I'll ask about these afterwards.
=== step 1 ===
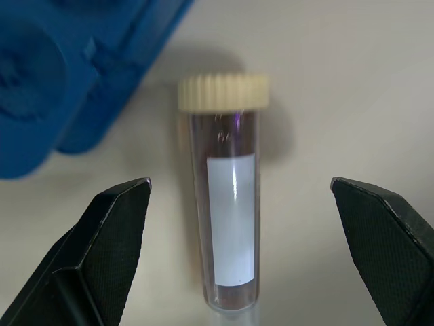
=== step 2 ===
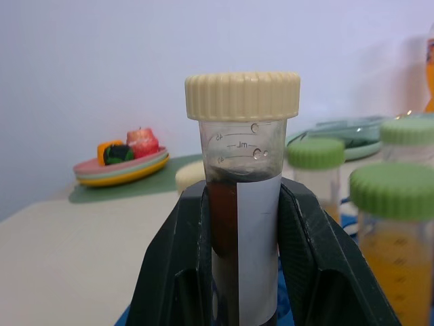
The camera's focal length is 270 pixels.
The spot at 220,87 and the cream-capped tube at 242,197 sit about 31 millimeters from each other.
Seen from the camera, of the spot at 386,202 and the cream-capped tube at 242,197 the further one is the spot at 386,202.
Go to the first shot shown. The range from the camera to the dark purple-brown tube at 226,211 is 106 millimeters.
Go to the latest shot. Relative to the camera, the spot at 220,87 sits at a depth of 68 millimeters.
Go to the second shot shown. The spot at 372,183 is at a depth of 103 millimeters.
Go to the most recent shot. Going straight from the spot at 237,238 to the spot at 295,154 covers 94 millimeters.
